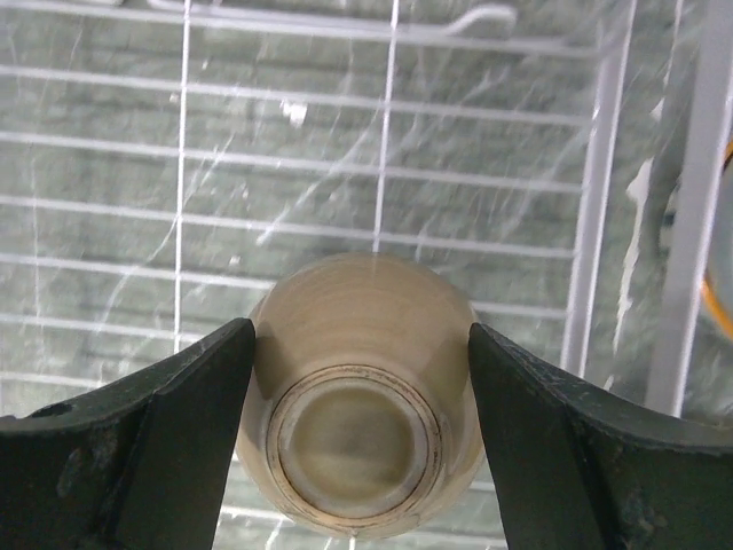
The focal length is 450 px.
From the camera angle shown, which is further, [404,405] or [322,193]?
[322,193]

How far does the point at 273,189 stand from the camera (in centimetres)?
23.2

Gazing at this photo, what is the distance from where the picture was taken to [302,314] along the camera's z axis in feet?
0.49

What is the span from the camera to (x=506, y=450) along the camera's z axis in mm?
115

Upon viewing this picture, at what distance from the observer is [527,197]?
0.23m

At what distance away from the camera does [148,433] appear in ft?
0.28

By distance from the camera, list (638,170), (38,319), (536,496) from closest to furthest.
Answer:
(536,496) → (638,170) → (38,319)

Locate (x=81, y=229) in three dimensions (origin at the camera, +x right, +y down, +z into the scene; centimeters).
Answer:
(-15.3, -2.6, 23.9)

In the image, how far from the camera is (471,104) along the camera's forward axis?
0.733 ft

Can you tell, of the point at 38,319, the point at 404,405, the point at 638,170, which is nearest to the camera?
the point at 404,405

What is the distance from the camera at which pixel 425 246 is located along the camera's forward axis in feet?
0.76

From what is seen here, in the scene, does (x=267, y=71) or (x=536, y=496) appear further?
(x=267, y=71)

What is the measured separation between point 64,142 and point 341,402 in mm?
212

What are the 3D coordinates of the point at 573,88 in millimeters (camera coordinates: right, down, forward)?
(103, -94, 220)

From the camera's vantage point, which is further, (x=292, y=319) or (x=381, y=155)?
(x=381, y=155)

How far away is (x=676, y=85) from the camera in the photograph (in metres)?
0.22

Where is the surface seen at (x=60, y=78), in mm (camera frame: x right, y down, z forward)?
(-159, -104, 231)

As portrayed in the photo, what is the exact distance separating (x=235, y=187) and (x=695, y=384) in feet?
0.86

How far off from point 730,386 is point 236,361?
9.96 inches

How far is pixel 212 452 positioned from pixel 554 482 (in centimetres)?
8.3

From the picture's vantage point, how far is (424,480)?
0.14m

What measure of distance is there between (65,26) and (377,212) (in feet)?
0.61

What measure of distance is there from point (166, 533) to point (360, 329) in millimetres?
73
